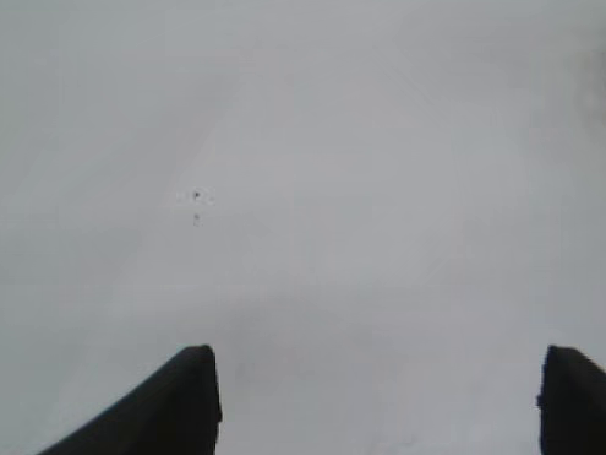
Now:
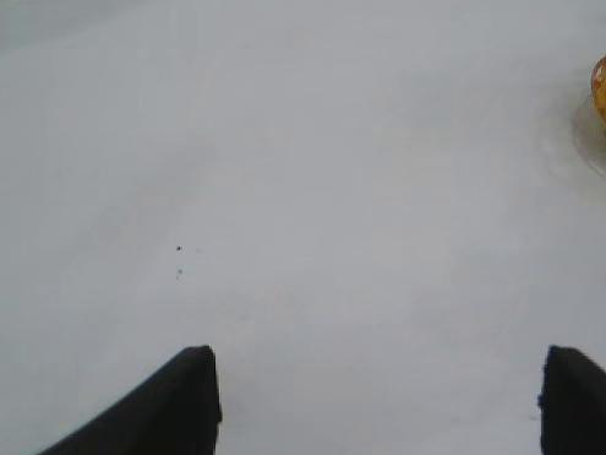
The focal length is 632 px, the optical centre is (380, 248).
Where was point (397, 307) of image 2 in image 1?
[417, 268]
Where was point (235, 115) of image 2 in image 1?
[256, 48]
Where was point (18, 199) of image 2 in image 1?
[26, 127]
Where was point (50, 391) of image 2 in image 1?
[56, 334]
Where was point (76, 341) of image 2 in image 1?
[83, 283]
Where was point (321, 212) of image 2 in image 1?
[342, 161]
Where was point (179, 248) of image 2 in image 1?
[192, 191]
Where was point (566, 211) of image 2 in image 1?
[604, 175]
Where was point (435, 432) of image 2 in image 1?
[449, 402]
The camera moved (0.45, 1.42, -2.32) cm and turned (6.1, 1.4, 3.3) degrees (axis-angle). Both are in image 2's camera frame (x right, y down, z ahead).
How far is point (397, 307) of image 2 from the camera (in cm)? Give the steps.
Same point in image 1: (417, 268)
Lens distortion: small
With the camera's turn undone = (417, 268) rotated by (-6.1, -1.4, -3.3) degrees = (405, 334)
Parallax in y = 334 - 307 = 27 px
Pixels from centre = 334 - 248 = 86 px
Depth = (focal length * move down - pixels from centre * move ahead) / parallax = (632 * 1.42 - 86 * (-2.32)) / 27 = (897.44 - (-199.52)) / 27 = 1096.96 / 27 = 40.6 cm
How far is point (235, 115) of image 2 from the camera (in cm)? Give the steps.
Same point in image 1: (256, 48)
Lens distortion: small
With the camera's turn undone = (256, 48) rotated by (-6.1, -1.4, -3.3) degrees = (234, 127)
Parallax in y = 127 - 115 = 12 px
Pixels from centre = 127 - 248 = -121 px
Depth = (focal length * move down - pixels from centre * move ahead) / parallax = (632 * 1.42 - (-121) * (-2.32)) / 12 = (897.44 - 280.72) / 12 = 616.72 / 12 = 51.4 cm
